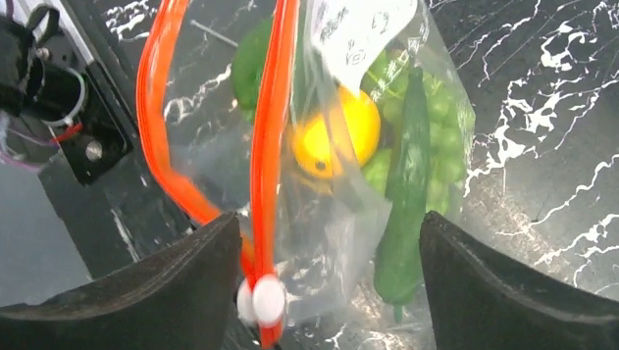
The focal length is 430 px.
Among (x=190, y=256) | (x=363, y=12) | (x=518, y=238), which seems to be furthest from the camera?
(x=518, y=238)

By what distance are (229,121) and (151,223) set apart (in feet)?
0.42

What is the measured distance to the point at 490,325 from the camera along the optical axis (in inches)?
3.24

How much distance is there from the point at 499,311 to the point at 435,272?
0.05m

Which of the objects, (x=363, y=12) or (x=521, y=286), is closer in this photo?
(x=521, y=286)

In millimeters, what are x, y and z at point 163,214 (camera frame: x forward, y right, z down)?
(434, -145, 39)

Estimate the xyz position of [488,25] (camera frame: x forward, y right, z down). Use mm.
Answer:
(360, 156, -131)

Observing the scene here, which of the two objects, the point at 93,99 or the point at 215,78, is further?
the point at 93,99

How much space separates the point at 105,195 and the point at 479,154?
0.37 meters

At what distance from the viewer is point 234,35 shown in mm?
439

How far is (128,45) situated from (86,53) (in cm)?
5.9

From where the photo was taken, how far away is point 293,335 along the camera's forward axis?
1.225ft

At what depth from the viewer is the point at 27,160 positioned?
498mm

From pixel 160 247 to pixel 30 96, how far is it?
0.19 meters

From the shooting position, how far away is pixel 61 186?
47.7 centimetres

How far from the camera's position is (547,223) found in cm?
32.1

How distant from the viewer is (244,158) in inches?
16.27

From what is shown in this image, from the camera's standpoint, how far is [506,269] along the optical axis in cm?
9.4

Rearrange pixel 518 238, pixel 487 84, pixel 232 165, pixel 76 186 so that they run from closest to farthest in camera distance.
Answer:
pixel 518 238 → pixel 487 84 → pixel 232 165 → pixel 76 186

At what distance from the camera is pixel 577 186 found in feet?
1.04

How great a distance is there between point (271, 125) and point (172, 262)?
0.06m

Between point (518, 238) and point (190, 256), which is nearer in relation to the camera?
point (190, 256)

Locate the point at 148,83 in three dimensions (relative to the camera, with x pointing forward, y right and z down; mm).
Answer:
(212, -79, -45)
